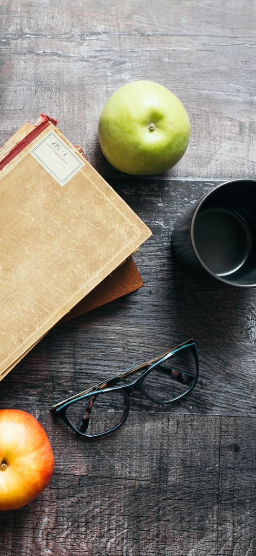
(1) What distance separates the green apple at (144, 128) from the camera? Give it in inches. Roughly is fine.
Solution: 18 inches from the camera.
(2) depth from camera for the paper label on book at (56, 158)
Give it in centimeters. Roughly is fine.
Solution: Its depth is about 47 centimeters.
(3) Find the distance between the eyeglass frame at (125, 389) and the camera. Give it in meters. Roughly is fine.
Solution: I'd say 0.50 meters.
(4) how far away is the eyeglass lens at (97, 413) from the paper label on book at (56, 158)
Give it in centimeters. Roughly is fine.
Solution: They're about 23 centimeters apart.
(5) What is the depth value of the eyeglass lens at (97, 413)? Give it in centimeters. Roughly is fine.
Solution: Estimated at 52 centimeters.
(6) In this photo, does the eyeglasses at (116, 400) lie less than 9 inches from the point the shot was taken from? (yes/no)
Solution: no
